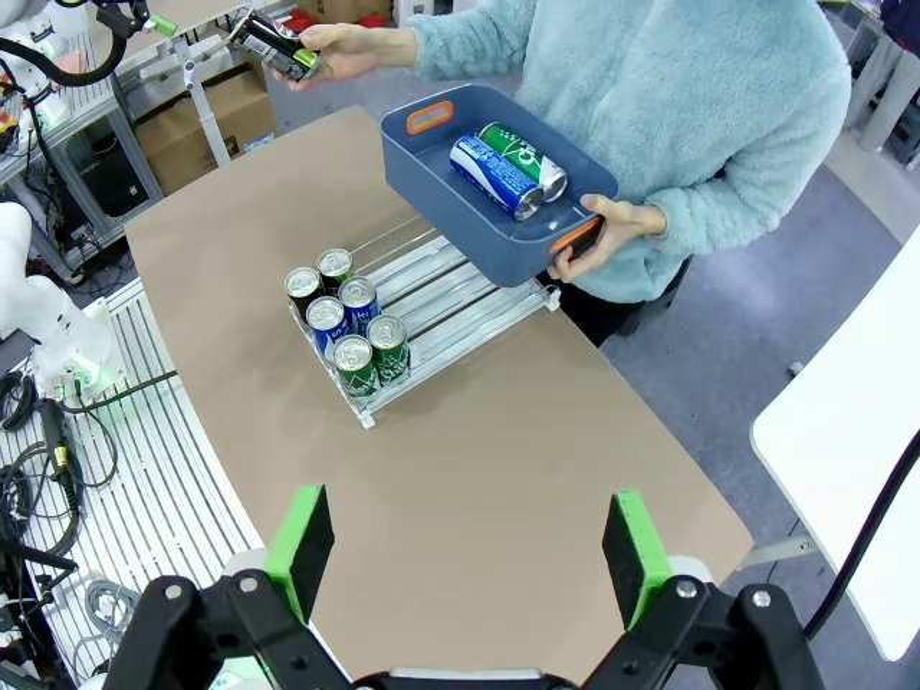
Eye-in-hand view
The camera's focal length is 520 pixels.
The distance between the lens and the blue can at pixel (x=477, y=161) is 63 centimetres.
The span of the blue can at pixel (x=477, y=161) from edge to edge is 5 centimetres.
